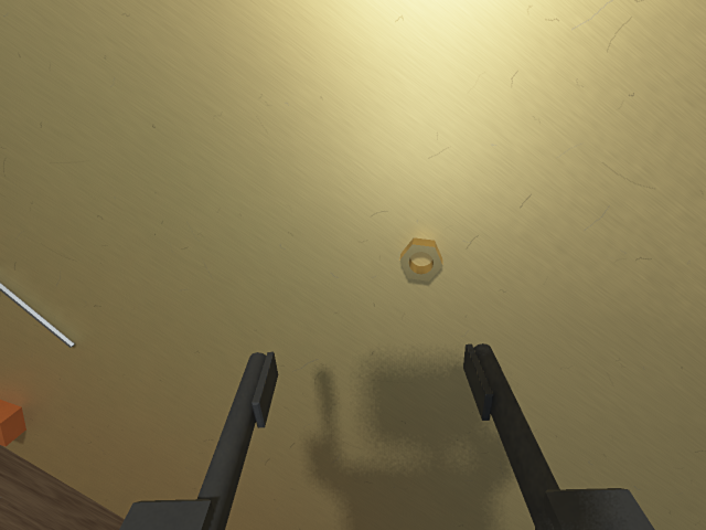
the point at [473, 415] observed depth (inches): 9
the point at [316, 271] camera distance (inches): 9
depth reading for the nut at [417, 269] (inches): 8
